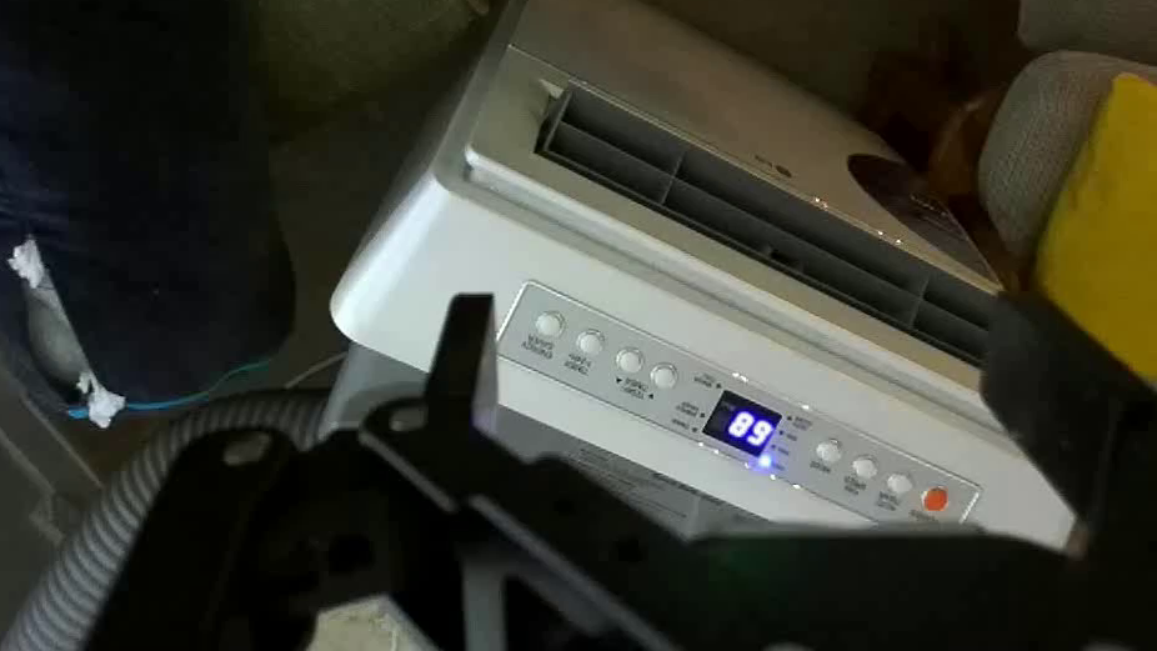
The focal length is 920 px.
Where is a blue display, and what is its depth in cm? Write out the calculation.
Position in the image: (744, 421)
Endpoints: (714, 411), (769, 436)
Size in pixels = sqrt((769 - 714)^2 + (436 - 411)^2) = 60 px
True size ≈ 3.7 cm
Distance = focal length * true size / size in pixels = 920 * 3.7 / 60 = 56.7 cm
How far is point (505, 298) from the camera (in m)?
0.513
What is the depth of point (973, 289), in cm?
60.9
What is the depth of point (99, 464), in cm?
140.0
